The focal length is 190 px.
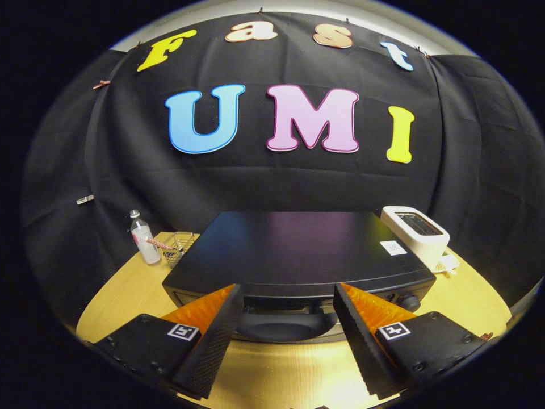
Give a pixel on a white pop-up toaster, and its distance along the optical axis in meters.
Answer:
[418,234], 0.284 meters

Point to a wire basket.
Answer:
[179,247]

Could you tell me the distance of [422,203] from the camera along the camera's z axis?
2.428 feet

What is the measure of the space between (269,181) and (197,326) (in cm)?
64.1

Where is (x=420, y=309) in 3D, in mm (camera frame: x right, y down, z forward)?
(300, 246, 226)

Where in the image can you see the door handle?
[286,326]

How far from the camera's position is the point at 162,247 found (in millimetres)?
375

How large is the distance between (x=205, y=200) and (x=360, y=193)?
62.7 cm

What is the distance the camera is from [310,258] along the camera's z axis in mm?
205

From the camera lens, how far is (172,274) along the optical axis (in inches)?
6.88

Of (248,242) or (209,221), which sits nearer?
(248,242)

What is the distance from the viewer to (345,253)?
0.681 ft

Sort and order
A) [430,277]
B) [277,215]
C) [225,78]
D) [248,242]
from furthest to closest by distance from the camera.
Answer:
[225,78]
[277,215]
[248,242]
[430,277]

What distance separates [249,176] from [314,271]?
21.82 inches

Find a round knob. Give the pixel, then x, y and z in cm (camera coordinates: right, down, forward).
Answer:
(408,301), at (15.3, 12.7, 14.0)

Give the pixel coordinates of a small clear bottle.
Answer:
(144, 238)

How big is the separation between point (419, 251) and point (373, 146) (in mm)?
544

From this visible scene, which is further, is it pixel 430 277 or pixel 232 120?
pixel 232 120

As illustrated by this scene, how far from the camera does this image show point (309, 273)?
178 mm

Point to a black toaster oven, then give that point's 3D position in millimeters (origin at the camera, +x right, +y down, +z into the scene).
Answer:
[293, 250], at (26, 65, 222)

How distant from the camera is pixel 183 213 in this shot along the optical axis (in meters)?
0.698

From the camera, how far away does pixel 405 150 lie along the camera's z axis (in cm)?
64.8

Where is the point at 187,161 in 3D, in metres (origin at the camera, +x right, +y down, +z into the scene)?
(-0.329, -0.192, 0.643)
